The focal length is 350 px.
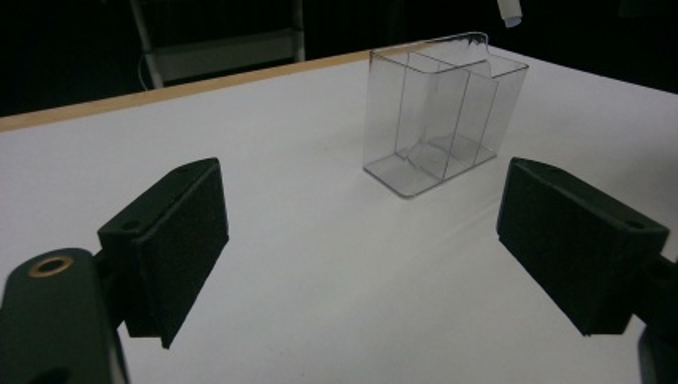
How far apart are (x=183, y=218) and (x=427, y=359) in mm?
154

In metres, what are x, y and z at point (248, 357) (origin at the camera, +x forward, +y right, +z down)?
(0.179, -0.047, 0.085)

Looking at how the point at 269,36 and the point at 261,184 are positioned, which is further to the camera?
the point at 269,36

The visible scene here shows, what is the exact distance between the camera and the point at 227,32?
1.638 meters

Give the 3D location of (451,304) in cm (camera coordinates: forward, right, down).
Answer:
(20.7, 6.7, 6.7)

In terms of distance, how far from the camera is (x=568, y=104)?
453 mm

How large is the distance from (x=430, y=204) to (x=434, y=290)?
0.087 m

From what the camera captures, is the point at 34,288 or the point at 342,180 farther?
the point at 342,180

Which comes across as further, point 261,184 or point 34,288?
point 261,184

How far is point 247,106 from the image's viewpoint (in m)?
0.432

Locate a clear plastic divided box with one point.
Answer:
[440,120]

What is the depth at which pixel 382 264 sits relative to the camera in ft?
0.759

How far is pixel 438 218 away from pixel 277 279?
13.1 centimetres

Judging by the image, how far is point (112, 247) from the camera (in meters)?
0.066

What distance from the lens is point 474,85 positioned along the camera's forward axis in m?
0.260

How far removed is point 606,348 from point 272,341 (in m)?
0.180

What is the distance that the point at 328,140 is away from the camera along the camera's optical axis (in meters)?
0.366

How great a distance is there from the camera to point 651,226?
6.6 centimetres
